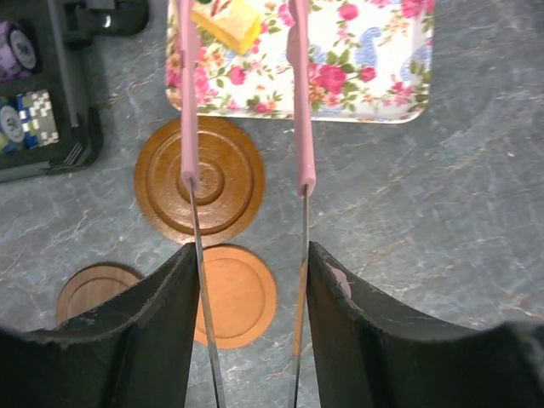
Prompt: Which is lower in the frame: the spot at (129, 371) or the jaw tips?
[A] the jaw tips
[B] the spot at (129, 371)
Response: B

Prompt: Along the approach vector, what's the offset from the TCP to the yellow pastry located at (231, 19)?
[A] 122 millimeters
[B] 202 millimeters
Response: B

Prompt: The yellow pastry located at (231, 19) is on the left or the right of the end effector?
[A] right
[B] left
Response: B

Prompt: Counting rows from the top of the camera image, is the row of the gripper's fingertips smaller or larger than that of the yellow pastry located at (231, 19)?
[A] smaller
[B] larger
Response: B

